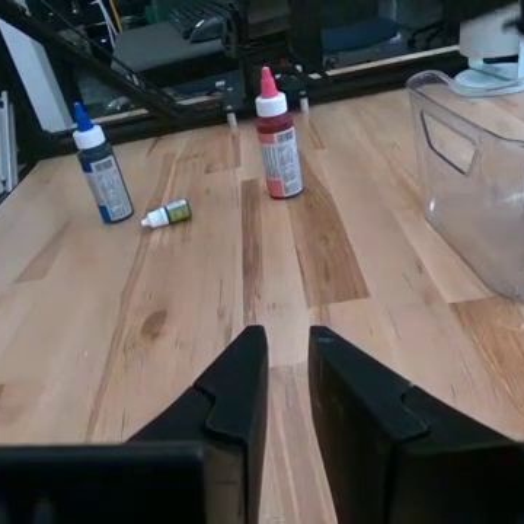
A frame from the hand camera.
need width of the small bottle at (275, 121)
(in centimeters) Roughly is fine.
About 3 centimeters, judging by the image.
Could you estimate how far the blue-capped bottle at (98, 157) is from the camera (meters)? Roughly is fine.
Maybe 0.46 meters.
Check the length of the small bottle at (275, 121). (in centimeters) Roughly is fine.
It's 12 centimeters long.
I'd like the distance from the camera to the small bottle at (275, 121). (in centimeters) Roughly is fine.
The depth is 43 centimeters.
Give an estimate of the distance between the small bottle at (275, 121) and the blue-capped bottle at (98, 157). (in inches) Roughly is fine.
Just about 7 inches.
